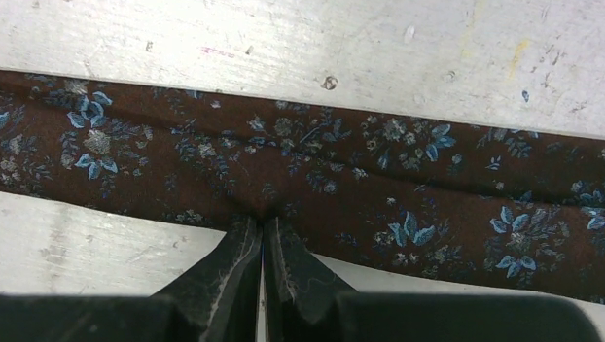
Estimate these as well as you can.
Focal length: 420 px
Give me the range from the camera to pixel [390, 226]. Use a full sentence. From the lens, pixel [390, 226] is about 0.152 m away.
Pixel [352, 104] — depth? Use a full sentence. Along the camera's viewing axis, pixel [352, 104] is 0.153 m out.
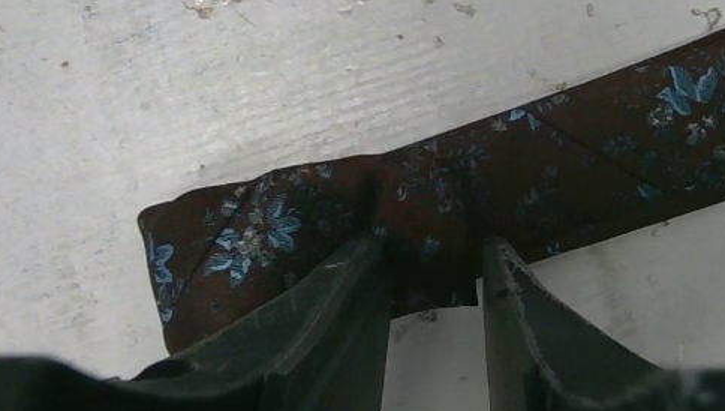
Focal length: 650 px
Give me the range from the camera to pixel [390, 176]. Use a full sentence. From the lens, pixel [390, 176] is about 0.147 m away.
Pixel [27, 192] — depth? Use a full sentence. Along the camera's viewing axis, pixel [27, 192] is 0.182 m out.
